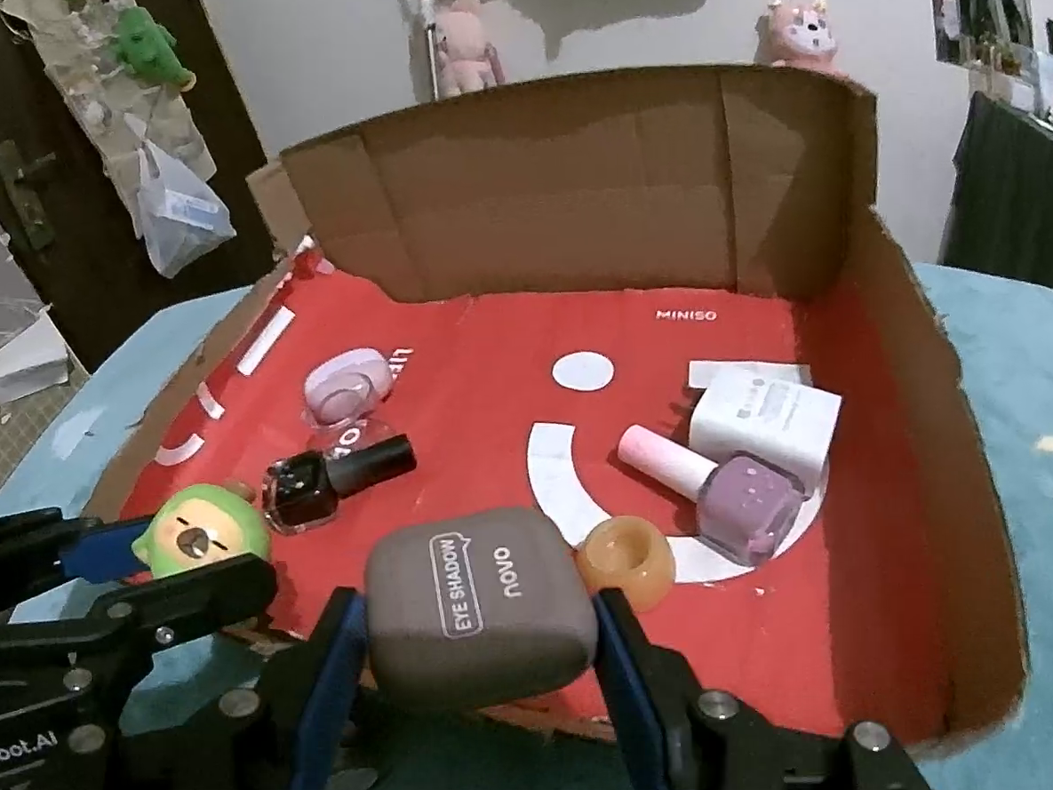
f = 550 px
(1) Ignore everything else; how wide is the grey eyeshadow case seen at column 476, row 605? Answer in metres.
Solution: Around 0.046 m, I'd say.
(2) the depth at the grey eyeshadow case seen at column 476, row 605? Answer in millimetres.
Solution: Maybe 110 mm.
